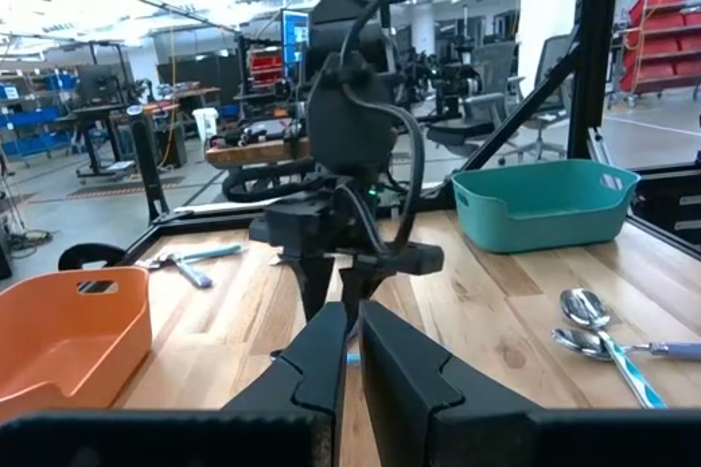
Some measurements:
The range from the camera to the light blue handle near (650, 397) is 29.7 cm.
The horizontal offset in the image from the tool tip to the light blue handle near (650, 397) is 21.9 cm right.
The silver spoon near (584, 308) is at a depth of 39.3 cm.
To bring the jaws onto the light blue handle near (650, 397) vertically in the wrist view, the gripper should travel 14.4 cm down.
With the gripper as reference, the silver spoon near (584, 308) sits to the right.
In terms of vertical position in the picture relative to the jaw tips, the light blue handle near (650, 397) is further down.
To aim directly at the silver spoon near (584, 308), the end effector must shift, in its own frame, down.
